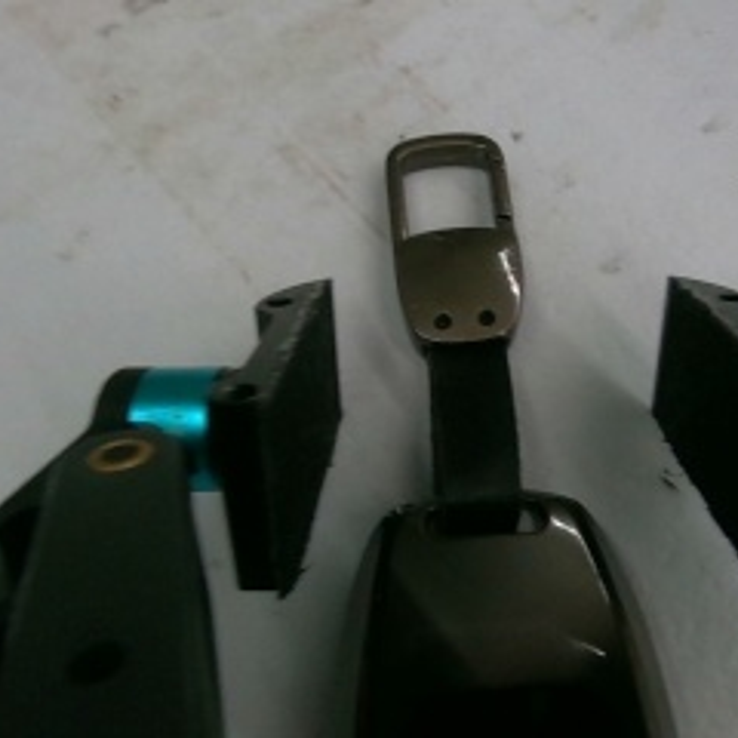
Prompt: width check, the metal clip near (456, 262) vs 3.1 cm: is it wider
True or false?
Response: false

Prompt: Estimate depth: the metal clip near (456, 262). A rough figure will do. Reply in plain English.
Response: The metal clip near (456, 262) is at a depth of 11 cm.

